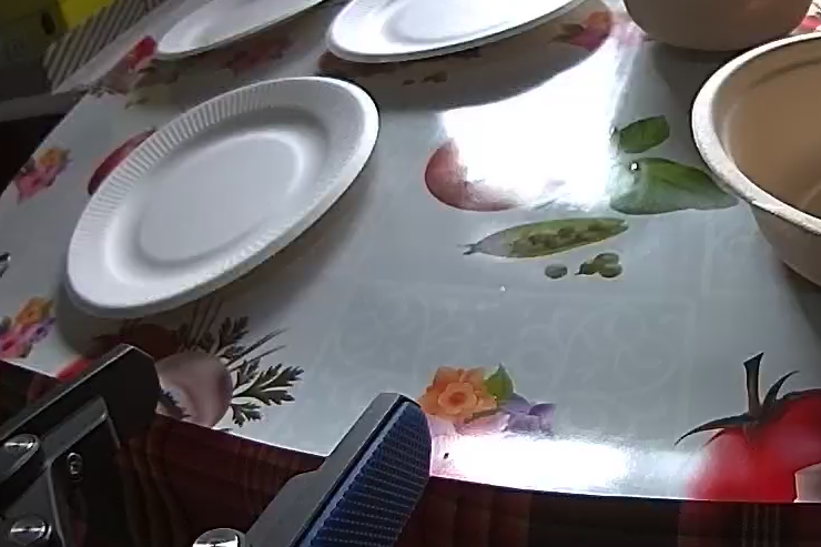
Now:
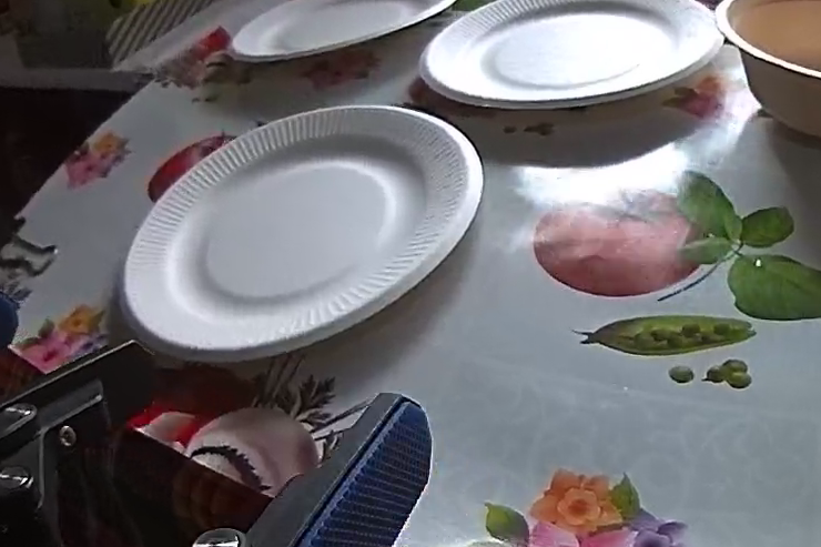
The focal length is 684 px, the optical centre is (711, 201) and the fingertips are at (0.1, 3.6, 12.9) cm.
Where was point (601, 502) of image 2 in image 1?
[477, 391]
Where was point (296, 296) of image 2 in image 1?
[216, 252]
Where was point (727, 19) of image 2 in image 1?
out of view
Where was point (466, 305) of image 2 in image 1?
[362, 238]
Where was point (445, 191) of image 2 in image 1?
[344, 140]
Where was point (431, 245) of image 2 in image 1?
[328, 187]
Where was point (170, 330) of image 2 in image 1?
[108, 299]
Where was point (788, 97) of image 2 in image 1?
[659, 13]
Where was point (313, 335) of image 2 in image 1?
[225, 278]
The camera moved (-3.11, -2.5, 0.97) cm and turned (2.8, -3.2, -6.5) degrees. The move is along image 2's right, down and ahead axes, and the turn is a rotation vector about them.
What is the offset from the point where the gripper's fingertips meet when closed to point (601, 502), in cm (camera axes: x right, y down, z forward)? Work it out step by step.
Match in image 1: (477, 391)
Lens distortion: too large to triangulate
Depth by eye ≈ 16.4 cm
Right of the camera ≈ -2.8 cm
Down from the camera ≈ 7.8 cm
From the fingertips = (right, down, depth) − fingertips = (-2.8, 7.8, 16.4) − (0.1, 3.6, 12.9) = (-2.9, 4.2, 3.5) cm
Between the fingers? no
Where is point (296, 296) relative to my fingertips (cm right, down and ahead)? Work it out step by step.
Match in image 1: (216, 252)
Lens distortion: too large to triangulate
Depth by eye ≈ 21.4 cm
Right of the camera ≈ -15.1 cm
Down from the camera ≈ 3.5 cm
From the fingertips = (right, down, depth) − fingertips = (-15.1, 3.5, 21.4) − (0.1, 3.6, 12.9) = (-15.2, -0.1, 8.5) cm
Between the fingers? no
